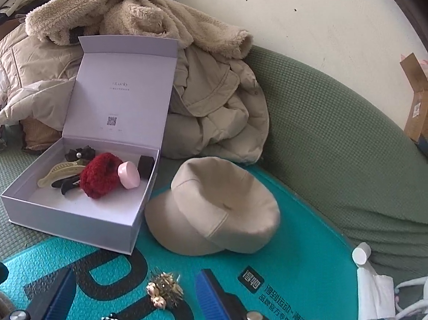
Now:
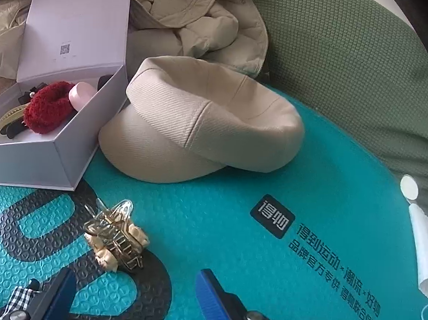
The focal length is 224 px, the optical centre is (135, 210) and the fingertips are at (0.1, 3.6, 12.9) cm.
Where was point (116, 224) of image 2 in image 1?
[170, 284]
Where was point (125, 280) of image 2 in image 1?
[168, 314]
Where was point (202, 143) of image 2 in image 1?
[217, 237]
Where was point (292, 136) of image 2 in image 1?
[270, 233]
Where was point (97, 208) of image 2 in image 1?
[147, 268]
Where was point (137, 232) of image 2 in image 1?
[179, 288]
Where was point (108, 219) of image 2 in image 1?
[166, 280]
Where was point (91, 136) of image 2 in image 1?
[141, 214]
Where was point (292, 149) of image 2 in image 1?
[269, 238]
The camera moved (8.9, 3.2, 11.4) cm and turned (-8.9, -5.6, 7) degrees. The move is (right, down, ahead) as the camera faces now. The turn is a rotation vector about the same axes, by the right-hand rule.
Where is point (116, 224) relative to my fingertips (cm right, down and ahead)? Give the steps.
In image 1: (170, 284)
Lens distortion: small
Without the rotation = (170, 284) rotated by (8.9, 5.6, -7) degrees = (198, 242)
Shift in x = 198 - 116 = 82 px
Pixels from centre = 198 - 135 = 63 px
Depth = (focal length * move right - pixels from centre * move ahead) / shift = (224 * 8.9 - 63 * 11.4) / 82 = (1993.6 - 718.2) / 82 = 1275.4 / 82 = 15.6 cm
Right of the camera = (x - centre x) * depth / focal length = (116 - 135) * 15.6 / 224 = -1.3 cm
Down from the camera = (y - centre y) * depth / focal length = (224 - 210) * 15.6 / 224 = 1.0 cm
From the fingertips = (right, down, depth) - fingertips = (-1.3, 1.0, 15.6) - (0.1, 3.6, 12.9) = (-1.4, -2.6, 2.7) cm
Between the fingers? no
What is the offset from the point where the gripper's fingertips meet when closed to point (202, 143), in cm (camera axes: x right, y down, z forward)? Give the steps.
In image 1: (217, 237)
Lens distortion: too large to triangulate
Depth ≈ 16.6 cm
Right of the camera ≈ 5.3 cm
Down from the camera ≈ -5.4 cm
From the fingertips = (right, down, depth) - fingertips = (5.3, -5.4, 16.6) - (0.1, 3.6, 12.9) = (5.2, -9.0, 3.7) cm
Between the fingers? no
